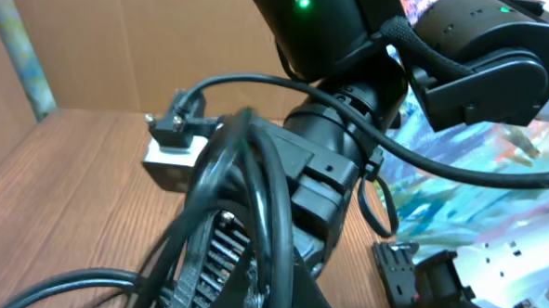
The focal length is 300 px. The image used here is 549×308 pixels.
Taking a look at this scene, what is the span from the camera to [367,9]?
157 millimetres

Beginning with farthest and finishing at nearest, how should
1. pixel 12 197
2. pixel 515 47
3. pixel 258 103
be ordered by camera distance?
pixel 258 103, pixel 12 197, pixel 515 47

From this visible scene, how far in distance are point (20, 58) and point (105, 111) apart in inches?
7.87

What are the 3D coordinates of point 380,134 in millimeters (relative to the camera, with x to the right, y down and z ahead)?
(58, -11, 164)

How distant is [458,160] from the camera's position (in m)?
1.007

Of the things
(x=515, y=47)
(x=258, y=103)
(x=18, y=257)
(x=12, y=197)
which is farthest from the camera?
(x=258, y=103)

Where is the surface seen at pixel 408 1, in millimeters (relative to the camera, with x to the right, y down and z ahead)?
(298, -340, 659)

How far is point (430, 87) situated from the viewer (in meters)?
0.157

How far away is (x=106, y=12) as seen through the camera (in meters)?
0.640

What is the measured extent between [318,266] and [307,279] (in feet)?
0.254

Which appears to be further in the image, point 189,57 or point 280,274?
point 189,57

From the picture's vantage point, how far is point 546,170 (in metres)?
1.057

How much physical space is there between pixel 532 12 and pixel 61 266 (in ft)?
2.039

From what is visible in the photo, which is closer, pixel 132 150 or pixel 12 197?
pixel 12 197

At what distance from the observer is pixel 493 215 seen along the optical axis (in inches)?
48.36

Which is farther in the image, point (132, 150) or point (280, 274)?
point (132, 150)

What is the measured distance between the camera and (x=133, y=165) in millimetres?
659

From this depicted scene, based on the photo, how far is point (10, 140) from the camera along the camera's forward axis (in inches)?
25.54

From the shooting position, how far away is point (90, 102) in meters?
0.780

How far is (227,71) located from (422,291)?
1.984 ft

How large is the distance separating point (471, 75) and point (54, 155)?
76.9 cm

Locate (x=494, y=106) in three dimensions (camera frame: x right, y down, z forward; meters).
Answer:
(0.116, -0.025, 0.157)

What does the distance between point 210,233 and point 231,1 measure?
61.5 cm
